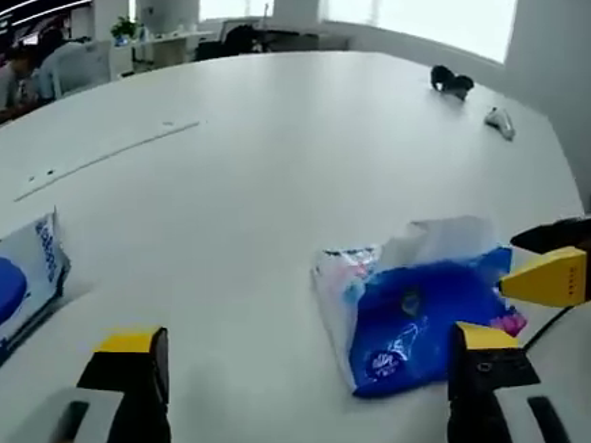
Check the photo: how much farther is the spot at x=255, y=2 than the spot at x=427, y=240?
251.8cm
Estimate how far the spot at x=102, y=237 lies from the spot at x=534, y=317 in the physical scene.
36.9cm
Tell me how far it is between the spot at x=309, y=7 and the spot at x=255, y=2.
92.5cm
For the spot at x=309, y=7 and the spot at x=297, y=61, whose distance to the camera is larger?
the spot at x=309, y=7
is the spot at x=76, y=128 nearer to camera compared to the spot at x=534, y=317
nope
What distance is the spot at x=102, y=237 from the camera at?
20.7cm
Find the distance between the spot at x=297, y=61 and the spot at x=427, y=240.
92.7cm
